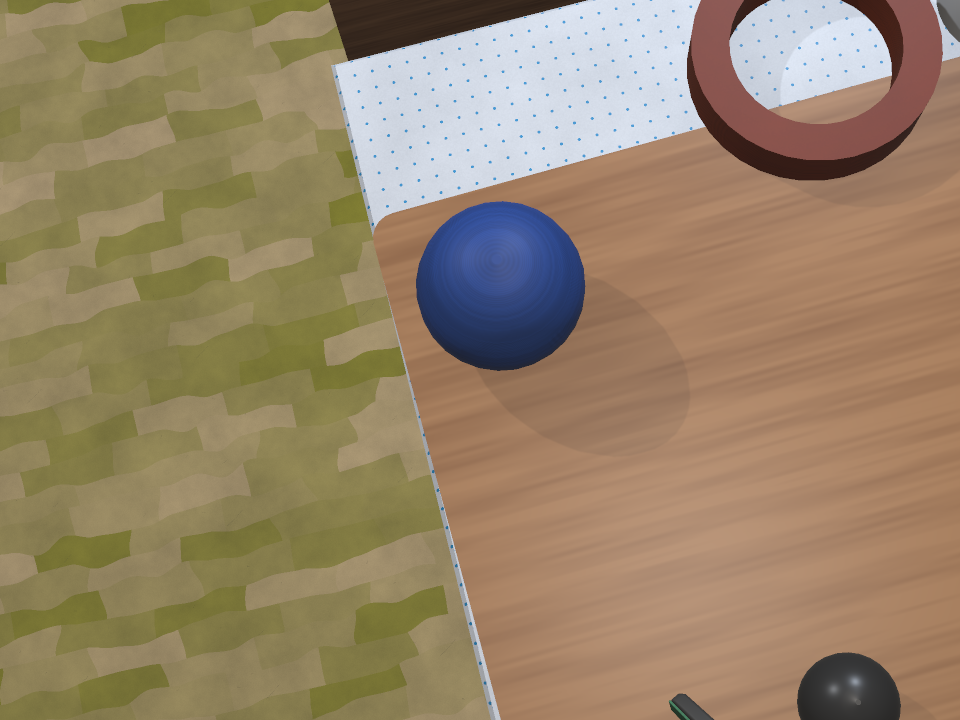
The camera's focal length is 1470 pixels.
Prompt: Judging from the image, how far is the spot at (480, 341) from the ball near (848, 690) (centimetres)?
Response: 19.7 centimeters

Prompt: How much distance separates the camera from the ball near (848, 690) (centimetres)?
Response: 56.4 centimeters

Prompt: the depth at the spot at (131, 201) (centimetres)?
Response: 161.9 centimeters

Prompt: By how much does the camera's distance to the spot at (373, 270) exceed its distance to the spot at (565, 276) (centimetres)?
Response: 99.0 centimeters

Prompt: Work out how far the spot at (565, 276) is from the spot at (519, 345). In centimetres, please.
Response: 3.3 centimeters

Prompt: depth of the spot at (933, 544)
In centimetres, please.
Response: 61.4 centimeters

